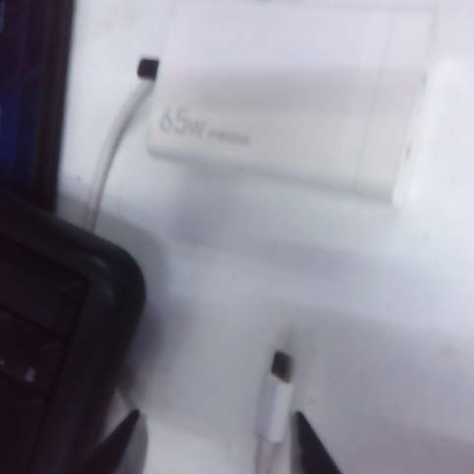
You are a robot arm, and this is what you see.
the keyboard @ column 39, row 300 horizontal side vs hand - left
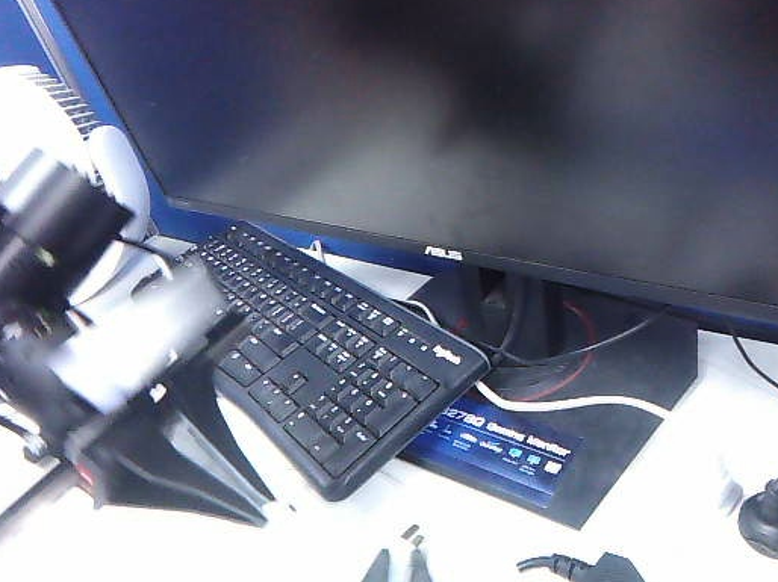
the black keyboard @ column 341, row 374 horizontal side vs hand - left
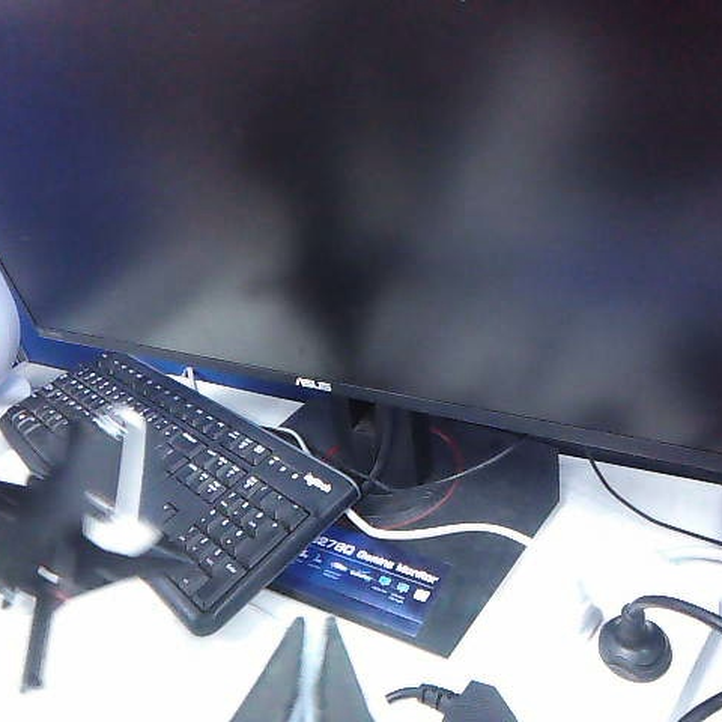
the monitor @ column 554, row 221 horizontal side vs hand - right
